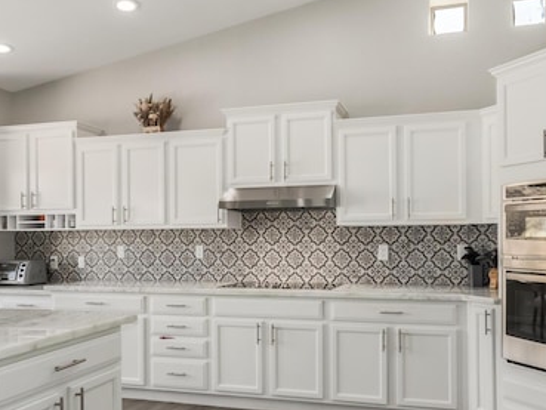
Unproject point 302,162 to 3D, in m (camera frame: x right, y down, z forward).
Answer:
(0.23, -0.32, 3.96)

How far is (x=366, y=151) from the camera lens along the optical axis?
150 inches

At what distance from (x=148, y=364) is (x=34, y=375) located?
2192mm

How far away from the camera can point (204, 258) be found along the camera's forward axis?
14.9 ft

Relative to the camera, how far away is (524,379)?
2870 mm

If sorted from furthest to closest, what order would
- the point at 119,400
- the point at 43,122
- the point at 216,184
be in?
1. the point at 43,122
2. the point at 216,184
3. the point at 119,400

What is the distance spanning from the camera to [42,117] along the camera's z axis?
520cm

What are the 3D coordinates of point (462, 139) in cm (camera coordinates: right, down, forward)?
(133, -45, 359)

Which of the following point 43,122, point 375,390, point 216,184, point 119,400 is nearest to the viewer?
point 119,400

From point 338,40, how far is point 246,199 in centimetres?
155

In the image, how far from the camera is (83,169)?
15.1ft

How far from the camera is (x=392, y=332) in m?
3.40

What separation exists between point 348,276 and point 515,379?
1.53m

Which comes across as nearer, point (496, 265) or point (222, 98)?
point (496, 265)

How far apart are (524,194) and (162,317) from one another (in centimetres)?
268

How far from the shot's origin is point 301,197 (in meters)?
3.85

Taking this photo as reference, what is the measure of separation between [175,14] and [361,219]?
2.19 metres

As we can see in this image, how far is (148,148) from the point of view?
14.5ft

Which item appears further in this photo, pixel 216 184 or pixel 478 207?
pixel 216 184

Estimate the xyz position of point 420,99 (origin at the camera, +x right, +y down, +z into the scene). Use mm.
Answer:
(1177, -827, 4093)

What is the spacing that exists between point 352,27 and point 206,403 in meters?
3.21

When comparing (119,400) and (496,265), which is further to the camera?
(496,265)

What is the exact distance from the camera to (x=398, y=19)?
13.8 ft
